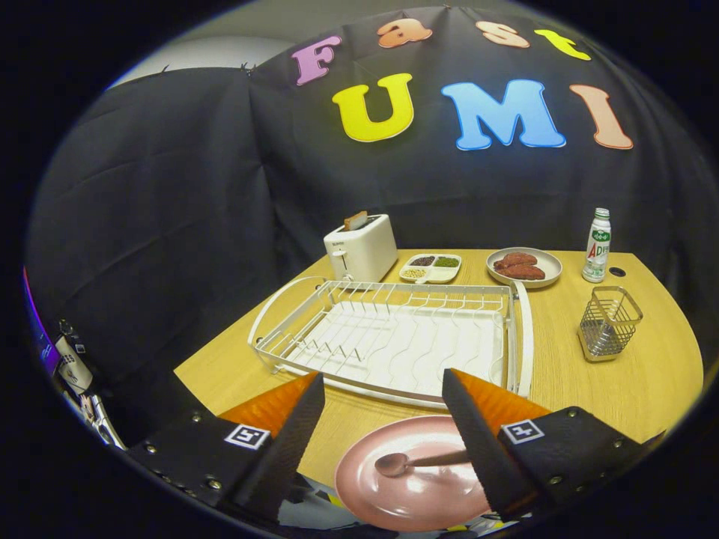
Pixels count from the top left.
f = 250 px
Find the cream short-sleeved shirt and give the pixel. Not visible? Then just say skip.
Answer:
skip
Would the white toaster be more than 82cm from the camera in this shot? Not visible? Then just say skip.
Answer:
no
